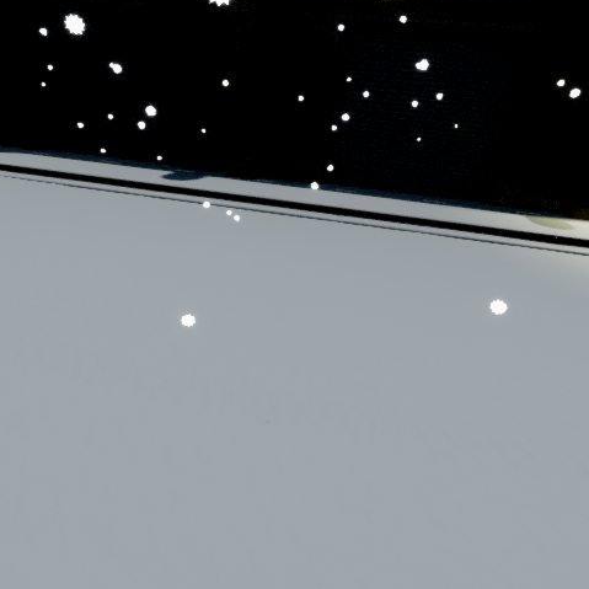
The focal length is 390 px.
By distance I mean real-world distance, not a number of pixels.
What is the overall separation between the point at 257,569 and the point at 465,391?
98.9 inches

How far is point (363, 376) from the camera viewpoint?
3.97 m

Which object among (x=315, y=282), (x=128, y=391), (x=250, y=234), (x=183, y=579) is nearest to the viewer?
(x=183, y=579)

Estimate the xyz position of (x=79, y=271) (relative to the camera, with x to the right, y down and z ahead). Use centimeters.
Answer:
(-307, -35, 582)

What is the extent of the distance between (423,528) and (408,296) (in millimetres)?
3583

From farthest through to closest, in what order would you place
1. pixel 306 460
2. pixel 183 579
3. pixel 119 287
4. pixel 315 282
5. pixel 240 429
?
pixel 315 282 → pixel 119 287 → pixel 240 429 → pixel 306 460 → pixel 183 579

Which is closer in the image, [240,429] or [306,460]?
[306,460]

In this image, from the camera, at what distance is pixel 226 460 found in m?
3.01

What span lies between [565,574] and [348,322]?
3047 millimetres

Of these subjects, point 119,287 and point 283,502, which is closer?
point 283,502

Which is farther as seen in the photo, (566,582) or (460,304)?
(460,304)

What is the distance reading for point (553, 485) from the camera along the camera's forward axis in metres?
2.92

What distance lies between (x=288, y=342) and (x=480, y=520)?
243 centimetres

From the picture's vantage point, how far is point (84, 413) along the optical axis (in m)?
3.34

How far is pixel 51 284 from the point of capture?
5.39 metres

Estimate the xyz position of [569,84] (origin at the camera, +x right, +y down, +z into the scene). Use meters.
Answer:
(7.08, -5.40, 9.51)

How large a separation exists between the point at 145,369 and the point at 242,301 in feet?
5.54

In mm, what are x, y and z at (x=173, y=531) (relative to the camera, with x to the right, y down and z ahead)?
(-729, 1446, 2517)

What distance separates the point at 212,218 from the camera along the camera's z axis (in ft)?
28.8

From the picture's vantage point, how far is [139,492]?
2.72 meters

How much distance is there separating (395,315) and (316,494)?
2913 mm

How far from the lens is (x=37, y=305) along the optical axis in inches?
191

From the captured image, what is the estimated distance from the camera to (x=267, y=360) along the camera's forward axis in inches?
163
